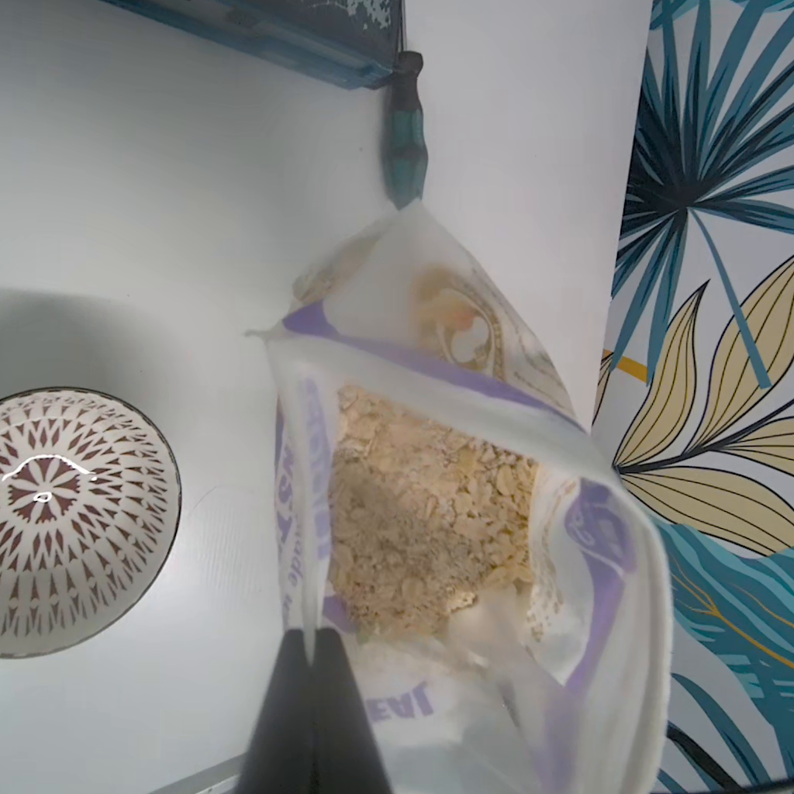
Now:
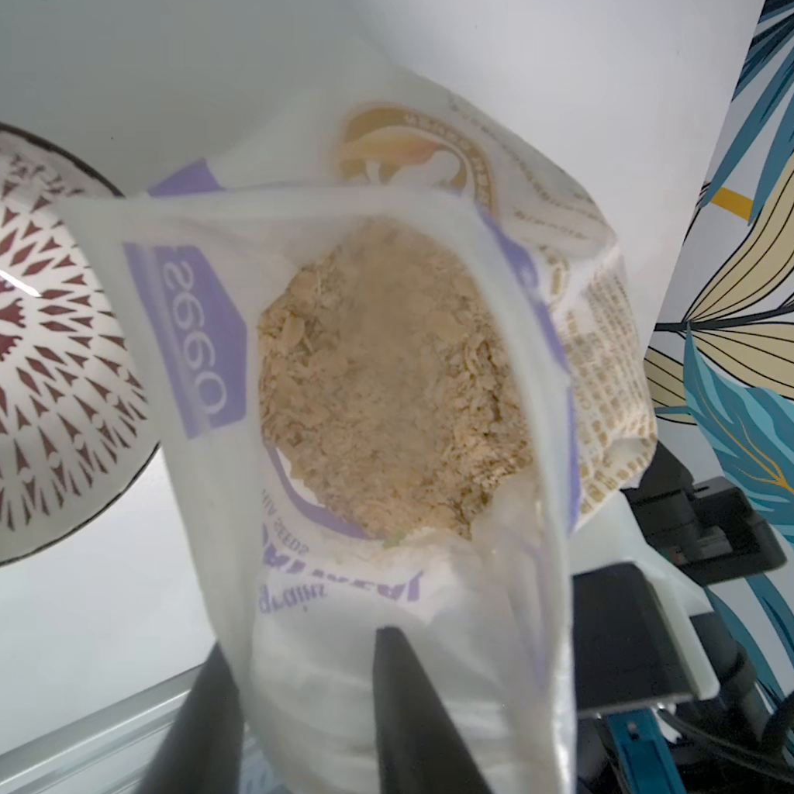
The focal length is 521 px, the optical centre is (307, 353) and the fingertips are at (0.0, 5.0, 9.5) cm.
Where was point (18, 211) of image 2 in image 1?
[85, 423]
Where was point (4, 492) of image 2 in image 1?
[58, 603]
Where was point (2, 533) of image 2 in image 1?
[58, 630]
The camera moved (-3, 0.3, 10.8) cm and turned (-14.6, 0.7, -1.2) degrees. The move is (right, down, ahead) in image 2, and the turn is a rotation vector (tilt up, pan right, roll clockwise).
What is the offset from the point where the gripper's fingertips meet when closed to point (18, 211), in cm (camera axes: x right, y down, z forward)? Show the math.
In image 1: (85, 423)
Lens distortion: small, but non-square pixels can throw off triangulation
Depth by eye: about 15.6 cm
Right of the camera: about -8.7 cm
Down from the camera: about -4.0 cm
From the fingertips = (right, down, depth) - fingertips = (-8.7, -4.0, 15.6) - (0.0, 5.0, 9.5) = (-8.7, -9.0, 6.1) cm
Would closing now pinch that exact spot? no
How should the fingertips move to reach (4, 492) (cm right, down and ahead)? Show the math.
In image 1: (58, 603)
Lens distortion: small
Corrected for the turn = (58, 603) rotated by (14.6, -0.7, 1.2) degrees = (67, 451)
Disparity in x = 67 - 4 = 63 px
Pixels from centre = 67 - 307 = -240 px
Depth = (focal length * move right - pixels from centre * move ahead) / disparity = (521 * (-3) - (-240) * 10.8) / 63 = (-1563 - (-2592)) / 63 = 1029 / 63 = 16.3 cm
Right of the camera: about -9.5 cm
Down from the camera: about 4.1 cm
From the fingertips = (right, down, depth) - fingertips = (-9.5, 4.1, 16.3) - (0.0, 5.0, 9.5) = (-9.5, -0.9, 6.8) cm
Would closing now pinch that exact spot? no
